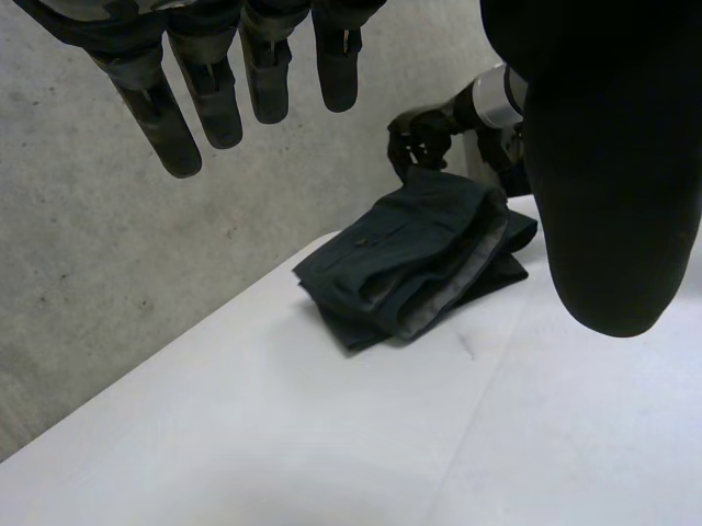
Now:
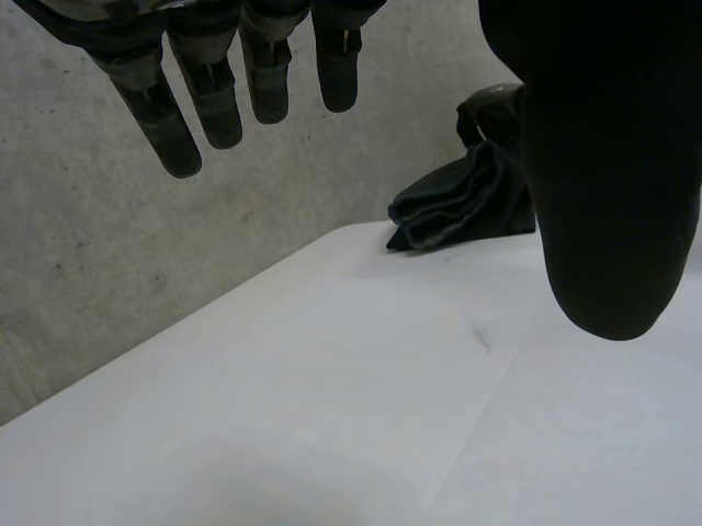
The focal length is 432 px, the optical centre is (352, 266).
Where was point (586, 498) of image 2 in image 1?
[570, 502]
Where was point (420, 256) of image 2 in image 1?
hidden
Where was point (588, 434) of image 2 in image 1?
[571, 437]
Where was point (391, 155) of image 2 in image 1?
[370, 158]
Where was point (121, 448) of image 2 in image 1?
[118, 481]
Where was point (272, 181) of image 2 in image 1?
[253, 195]
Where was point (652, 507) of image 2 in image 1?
[631, 507]
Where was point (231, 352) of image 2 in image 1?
[223, 373]
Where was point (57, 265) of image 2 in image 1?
[41, 298]
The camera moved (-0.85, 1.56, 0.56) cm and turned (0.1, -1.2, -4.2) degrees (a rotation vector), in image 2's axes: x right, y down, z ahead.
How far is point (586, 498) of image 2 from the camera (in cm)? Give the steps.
Match in image 1: (570, 502)
Lens distortion: small
With the camera's turn undone = (570, 502) rotated by (-0.1, 1.2, 4.2) degrees = (563, 521)
Parallax in x = 563 − 586 = -23 px
Pixels from centre = 563 − 352 = 211 px
Depth = (focal length × move right − pixels from centre × move ahead) ÷ parallax = (432 × (-0.85) − 211 × 0.56) ÷ (-23) = (-367.2 − 118.16) ÷ (-23) = -485.36 ÷ (-23) = 21.1 cm
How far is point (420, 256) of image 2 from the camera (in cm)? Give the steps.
Match in image 1: hidden, so can't triangulate
Depth ≈ 62.6 cm
